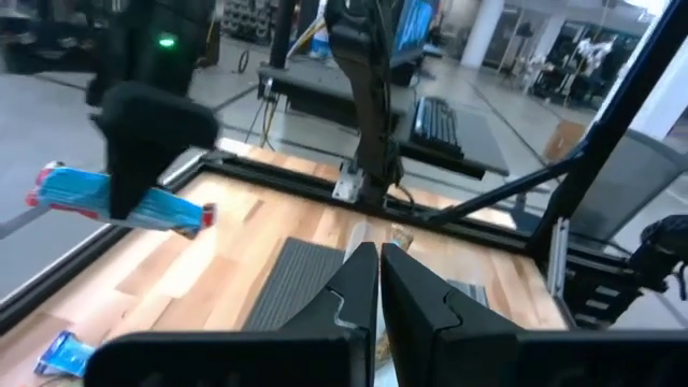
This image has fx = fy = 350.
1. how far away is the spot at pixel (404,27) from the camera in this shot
About 0.900 m
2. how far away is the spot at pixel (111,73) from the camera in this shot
About 0.240 m
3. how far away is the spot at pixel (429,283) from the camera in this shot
About 0.076 m
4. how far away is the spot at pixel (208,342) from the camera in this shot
About 0.035 m
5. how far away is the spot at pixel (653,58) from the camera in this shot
About 0.492 m
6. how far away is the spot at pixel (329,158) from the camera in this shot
About 2.890 m
